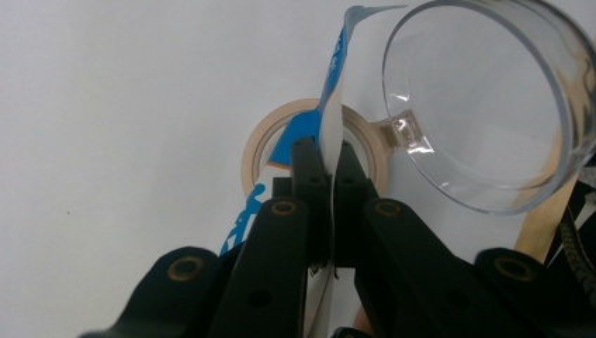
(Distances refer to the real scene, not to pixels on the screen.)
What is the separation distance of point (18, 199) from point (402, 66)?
1.064ft

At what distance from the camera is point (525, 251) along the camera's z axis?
261 millimetres

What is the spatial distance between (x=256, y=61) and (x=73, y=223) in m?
0.21

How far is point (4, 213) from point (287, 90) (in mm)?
267

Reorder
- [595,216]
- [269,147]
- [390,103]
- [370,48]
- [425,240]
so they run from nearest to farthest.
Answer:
[425,240], [390,103], [269,147], [370,48], [595,216]

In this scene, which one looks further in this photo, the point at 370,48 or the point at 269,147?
the point at 370,48

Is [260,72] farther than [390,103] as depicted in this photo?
Yes

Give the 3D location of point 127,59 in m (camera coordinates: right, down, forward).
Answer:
(-0.145, -0.093, 0.258)

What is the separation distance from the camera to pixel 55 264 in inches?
10.37

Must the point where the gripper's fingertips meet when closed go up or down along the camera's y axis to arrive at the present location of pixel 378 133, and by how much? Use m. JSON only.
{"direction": "up", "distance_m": 0.021}

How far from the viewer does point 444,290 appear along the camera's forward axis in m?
0.05

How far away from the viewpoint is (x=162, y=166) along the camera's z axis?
0.853ft

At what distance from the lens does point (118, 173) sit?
0.856 feet

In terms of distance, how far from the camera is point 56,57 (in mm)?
259

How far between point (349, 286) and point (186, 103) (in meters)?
0.21

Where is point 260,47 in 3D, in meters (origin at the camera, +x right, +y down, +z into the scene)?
(-0.031, -0.103, 0.256)

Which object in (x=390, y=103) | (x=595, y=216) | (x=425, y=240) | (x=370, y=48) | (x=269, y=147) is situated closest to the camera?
(x=425, y=240)

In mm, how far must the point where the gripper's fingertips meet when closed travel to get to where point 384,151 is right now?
66

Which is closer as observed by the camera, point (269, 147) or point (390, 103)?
point (390, 103)

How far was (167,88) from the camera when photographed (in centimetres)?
25.8

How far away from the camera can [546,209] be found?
0.26 meters

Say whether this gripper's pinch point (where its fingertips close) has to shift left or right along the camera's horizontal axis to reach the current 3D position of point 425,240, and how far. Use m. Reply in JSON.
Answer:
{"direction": "right", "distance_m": 0.018}

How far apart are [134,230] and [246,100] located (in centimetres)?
14.7

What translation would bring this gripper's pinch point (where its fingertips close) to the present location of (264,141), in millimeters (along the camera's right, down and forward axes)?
(-28, -17, 55)

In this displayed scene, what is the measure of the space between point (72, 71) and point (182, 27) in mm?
102

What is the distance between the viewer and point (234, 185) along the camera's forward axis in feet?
0.85

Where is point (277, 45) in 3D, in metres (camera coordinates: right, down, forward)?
(-0.017, -0.104, 0.256)
